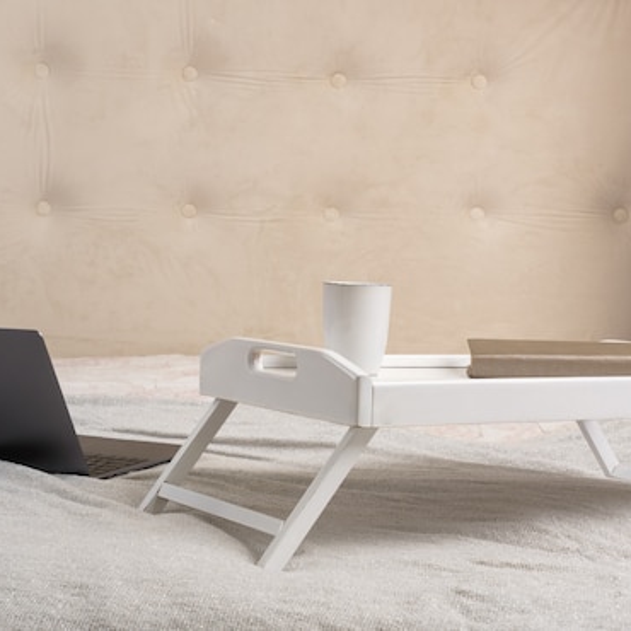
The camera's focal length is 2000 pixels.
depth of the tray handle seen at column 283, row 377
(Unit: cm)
217.3 cm.

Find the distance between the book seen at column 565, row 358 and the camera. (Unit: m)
2.242 m.

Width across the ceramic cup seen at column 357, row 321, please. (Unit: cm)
7.5 cm.

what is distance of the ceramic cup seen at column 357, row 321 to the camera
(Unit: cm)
226.4 cm.

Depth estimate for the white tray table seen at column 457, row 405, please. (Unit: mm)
2115 mm.

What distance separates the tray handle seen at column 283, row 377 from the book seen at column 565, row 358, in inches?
12.7 in.

